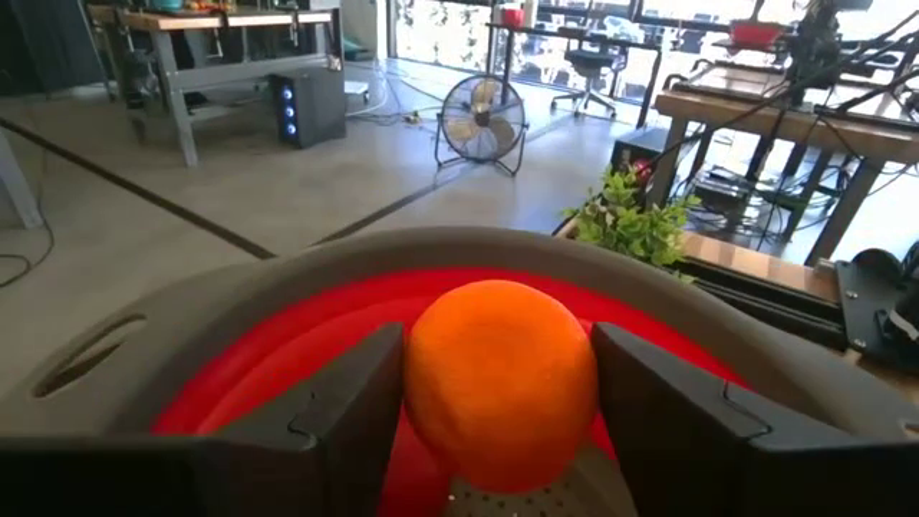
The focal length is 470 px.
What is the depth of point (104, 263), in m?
1.896
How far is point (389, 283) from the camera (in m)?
0.184
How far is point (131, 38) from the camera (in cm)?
281.0
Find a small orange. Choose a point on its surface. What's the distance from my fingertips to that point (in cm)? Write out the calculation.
Where the fingertips would meet: at (505, 344), depth ≈ 11.0 cm
Small orange: at (498, 354), depth ≈ 9.1 cm
Forward = object depth − fingertip depth = 9.1 − 11.0 = -1.9 cm
Right of the fingertips ≈ -0.3 cm
Down from the fingertips ≈ -0.1 cm
Straight-line distance = √(forward² + right² + down²) = √((-1.9)² + (-0.3)² + (-0.1)²) = 1.9 cm
